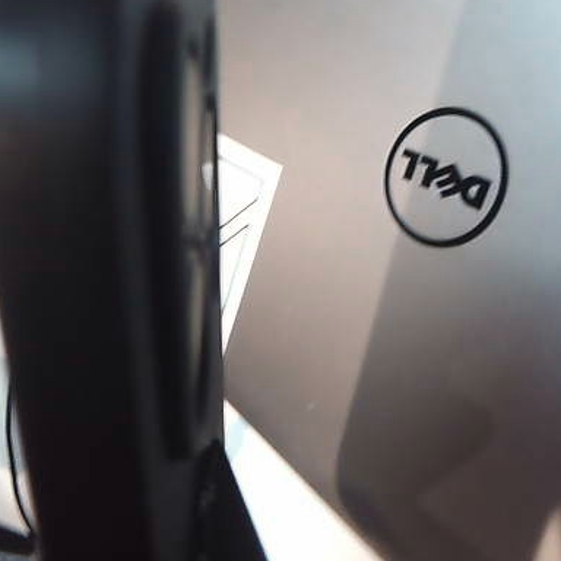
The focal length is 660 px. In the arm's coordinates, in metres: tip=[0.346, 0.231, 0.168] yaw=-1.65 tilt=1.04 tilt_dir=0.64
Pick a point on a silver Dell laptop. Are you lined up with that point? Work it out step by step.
Silver Dell laptop: at (458, 48)
Where the gripper would land, going straight down: (531, 409)
Gap right in the picture ≈ -0.015 m
Gap up in the picture ≈ 0.097 m
Picture right, in the arm's axes = (cos(yaw), sin(yaw)) = (cos(-1.65), sin(-1.65)) = (-0.079, -0.997)
Picture up, in the arm's axes = (-sin(yaw), cos(yaw)) = (0.997, -0.079)
Move = gap right × picture right + gap up × picture up = -0.015 × (-0.079, -0.997) + 0.097 × (0.997, -0.079) = (0.098, 0.007) m
New position = tip + move = (0.346, 0.231) + (0.098, 0.007) = (0.444, 0.238) m
Length of the move = √(0.098² + 0.007²) = 0.098 m
Lined up (within 0.02 m)? 0.098 ≥ 0.02, so no
